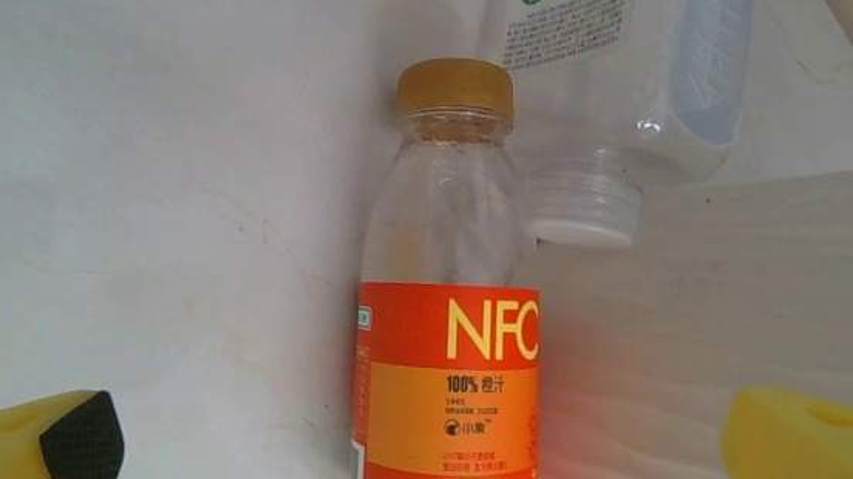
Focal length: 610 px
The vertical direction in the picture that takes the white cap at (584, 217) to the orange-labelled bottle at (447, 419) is down.
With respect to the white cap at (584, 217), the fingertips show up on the left side of the frame.
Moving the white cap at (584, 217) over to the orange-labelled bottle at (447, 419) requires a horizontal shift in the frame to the left.
